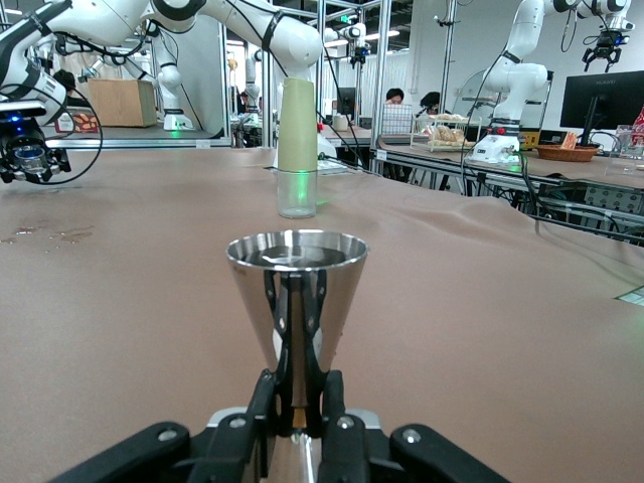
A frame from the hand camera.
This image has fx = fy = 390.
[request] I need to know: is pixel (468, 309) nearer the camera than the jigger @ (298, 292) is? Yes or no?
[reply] No.
